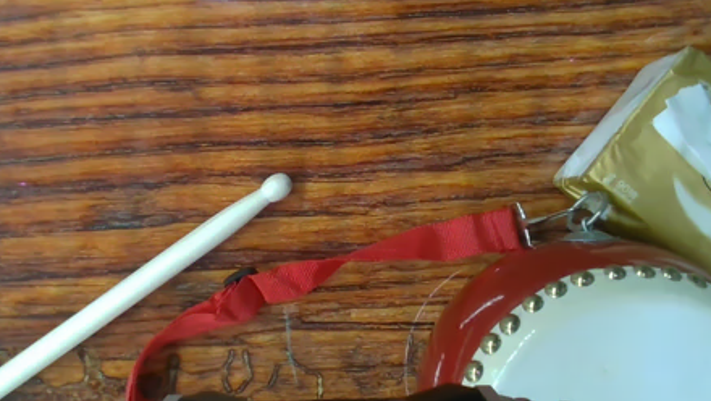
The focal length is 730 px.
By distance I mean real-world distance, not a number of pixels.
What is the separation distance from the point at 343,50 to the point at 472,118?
0.276 ft

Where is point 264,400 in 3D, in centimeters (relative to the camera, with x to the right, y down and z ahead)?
(-5.2, 11.5, 42.0)

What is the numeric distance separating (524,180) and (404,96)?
8.4 centimetres

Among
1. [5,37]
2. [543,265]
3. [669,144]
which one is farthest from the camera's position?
[5,37]

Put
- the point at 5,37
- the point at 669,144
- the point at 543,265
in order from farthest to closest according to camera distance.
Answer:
the point at 5,37, the point at 669,144, the point at 543,265

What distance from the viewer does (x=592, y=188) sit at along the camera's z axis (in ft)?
1.246

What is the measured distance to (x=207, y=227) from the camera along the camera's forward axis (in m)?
0.409

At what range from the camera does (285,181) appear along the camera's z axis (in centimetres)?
40.8

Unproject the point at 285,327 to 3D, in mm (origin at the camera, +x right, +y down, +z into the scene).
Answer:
(-40, 73, 419)

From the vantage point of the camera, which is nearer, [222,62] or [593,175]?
[593,175]

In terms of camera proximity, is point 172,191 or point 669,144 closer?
point 669,144

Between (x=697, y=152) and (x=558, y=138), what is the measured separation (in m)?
0.078

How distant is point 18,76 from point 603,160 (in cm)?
32.3

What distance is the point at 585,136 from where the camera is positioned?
1.388 feet

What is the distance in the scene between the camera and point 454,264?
16.50 inches

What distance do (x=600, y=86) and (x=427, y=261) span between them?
0.464 feet

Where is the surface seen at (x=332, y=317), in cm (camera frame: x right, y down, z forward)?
(-1.3, 6.7, 41.9)

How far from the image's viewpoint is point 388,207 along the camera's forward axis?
1.378ft

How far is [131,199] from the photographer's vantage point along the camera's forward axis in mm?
415

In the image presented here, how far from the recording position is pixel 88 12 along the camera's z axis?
41.3cm

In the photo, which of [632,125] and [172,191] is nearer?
[632,125]

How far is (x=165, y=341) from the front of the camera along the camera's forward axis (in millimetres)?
415

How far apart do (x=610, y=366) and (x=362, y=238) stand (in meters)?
0.156
